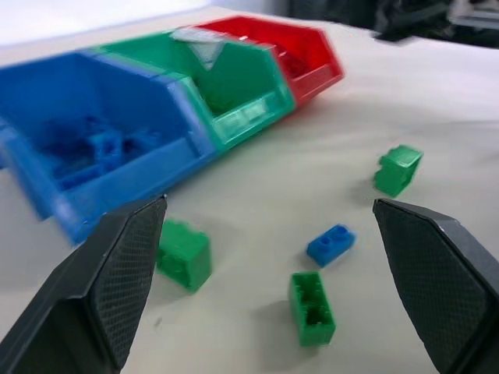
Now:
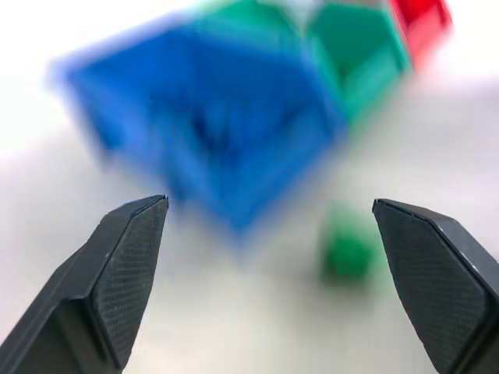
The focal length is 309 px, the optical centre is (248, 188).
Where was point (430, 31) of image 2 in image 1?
[320, 80]
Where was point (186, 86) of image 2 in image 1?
[86, 112]
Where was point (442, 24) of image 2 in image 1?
[334, 77]
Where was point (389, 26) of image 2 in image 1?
[273, 72]
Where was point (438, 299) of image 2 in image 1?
on the gripper
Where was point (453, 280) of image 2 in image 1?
on the gripper
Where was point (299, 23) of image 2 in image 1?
[207, 66]
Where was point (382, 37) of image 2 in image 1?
[268, 80]
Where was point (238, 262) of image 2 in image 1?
hidden
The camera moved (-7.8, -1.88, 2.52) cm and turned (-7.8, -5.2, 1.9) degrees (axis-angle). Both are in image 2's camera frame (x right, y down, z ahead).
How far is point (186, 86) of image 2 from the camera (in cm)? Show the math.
In image 1: (86, 112)
Lens distortion: small
Corrected for the turn = (86, 112) rotated by (7.8, 5.2, -1.9) degrees = (111, 75)
Parallax in x = 111 − 186 = -75 px
Pixels from centre = 111 − 248 = -137 px
Depth = (focal length × move right − pixels from centre × move ahead) / parallax = (309 × (-7.8) − (-137) × 2.52) / (-75) = (-2410.2 − (-345.24)) / (-75) = -2064.96 / (-75) = 27.5 cm
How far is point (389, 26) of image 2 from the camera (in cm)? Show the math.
In image 1: (273, 72)
Lens distortion: small
Corrected for the turn = (273, 72) rotated by (7.8, 5.2, -1.9) degrees = (299, 18)
Parallax in x = 299 − 389 = -90 px
Pixels from centre = 299 − 248 = 51 px
Depth = (focal length × move right − pixels from centre × move ahead) / parallax = (309 × (-7.8) − 51 × 2.52) / (-90) = (-2410.2 − 128.52) / (-90) = -2538.72 / (-90) = 28.2 cm
